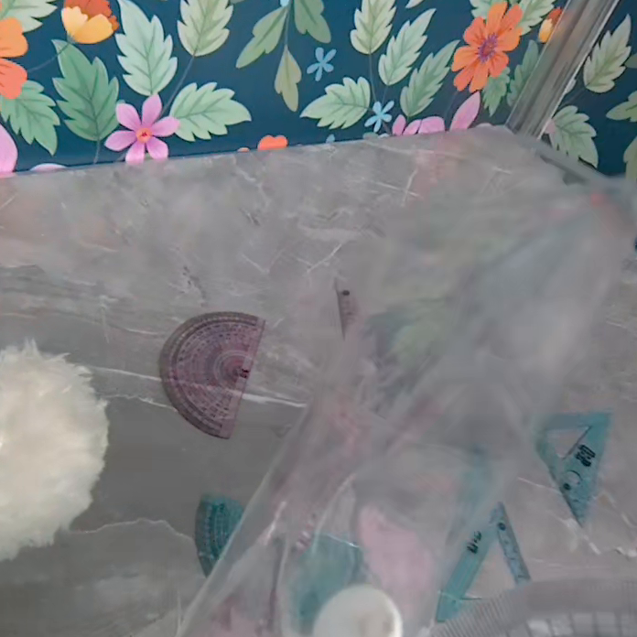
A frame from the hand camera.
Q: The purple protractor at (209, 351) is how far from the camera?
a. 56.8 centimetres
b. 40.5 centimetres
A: b
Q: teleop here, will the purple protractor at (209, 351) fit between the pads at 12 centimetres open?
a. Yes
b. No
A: a
